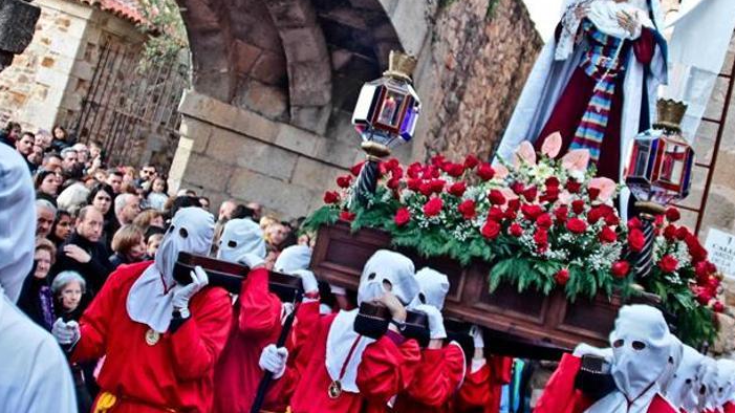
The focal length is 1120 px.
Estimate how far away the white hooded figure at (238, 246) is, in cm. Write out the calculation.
Endpoints: (250, 218), (250, 267)
Actual size ≈ 21.5 cm
Size in the image = 267 - 218 = 49 px
Distance from the camera = focal length · actual size / size in the image = 1120 · 21.5 / 49 = 491.4 cm
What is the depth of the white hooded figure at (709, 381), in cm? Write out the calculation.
Endpoints: (712, 358), (705, 412)
Actual size ≈ 25.0 cm
Size in the image = √((712 - 705)² + (412 - 358)²) = 54 px
Distance from the camera = focal length · actual size / size in the image = 1120 · 25.0 / 54 = 518.5 cm
